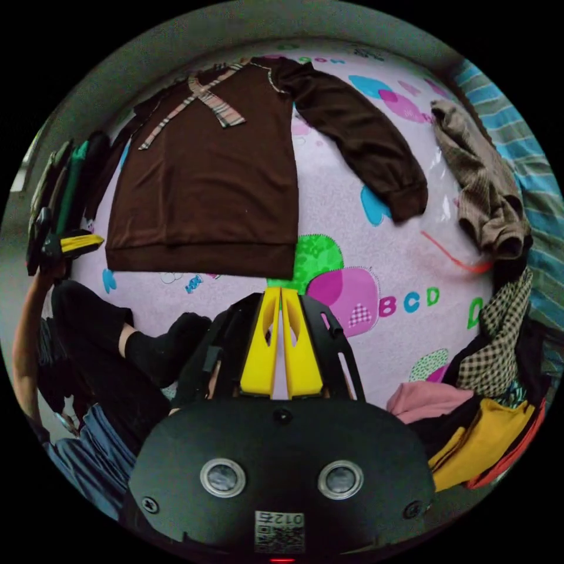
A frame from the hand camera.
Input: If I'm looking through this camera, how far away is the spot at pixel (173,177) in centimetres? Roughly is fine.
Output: roughly 24 centimeters
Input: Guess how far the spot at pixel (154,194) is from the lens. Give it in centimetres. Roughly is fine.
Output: roughly 25 centimeters
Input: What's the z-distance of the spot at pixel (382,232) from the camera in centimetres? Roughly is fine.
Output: roughly 24 centimeters
